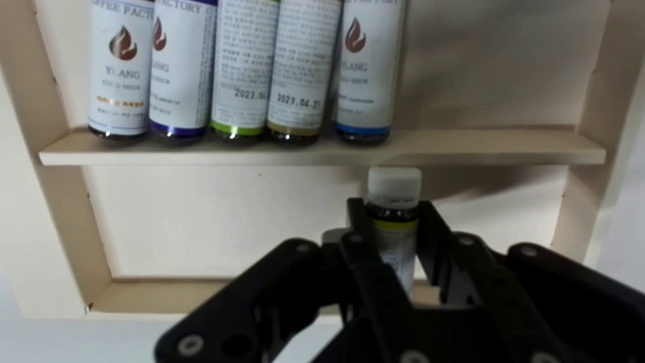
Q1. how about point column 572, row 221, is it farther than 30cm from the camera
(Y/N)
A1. N.

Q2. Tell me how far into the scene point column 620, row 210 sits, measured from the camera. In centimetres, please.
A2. 18.5

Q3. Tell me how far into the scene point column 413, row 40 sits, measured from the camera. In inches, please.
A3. 6.2

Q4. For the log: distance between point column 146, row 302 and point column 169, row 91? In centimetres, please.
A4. 11.9

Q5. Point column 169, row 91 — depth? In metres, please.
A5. 0.150

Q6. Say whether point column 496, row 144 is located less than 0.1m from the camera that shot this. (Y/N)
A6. N.

